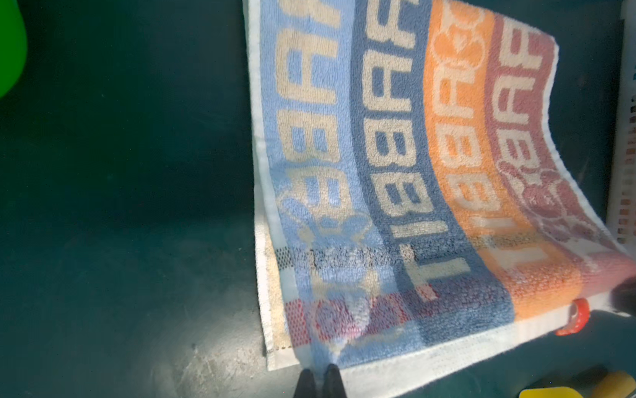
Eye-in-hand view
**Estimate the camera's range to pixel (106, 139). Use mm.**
In camera coordinates, pixel (106, 139) has a depth of 143 millimeters.

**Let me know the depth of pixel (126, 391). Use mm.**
Looking through the camera, pixel (126, 391) is about 149 millimeters away.

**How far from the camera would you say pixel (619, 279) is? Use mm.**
From where the picture was taken, pixel (619, 279) is about 175 millimeters away.

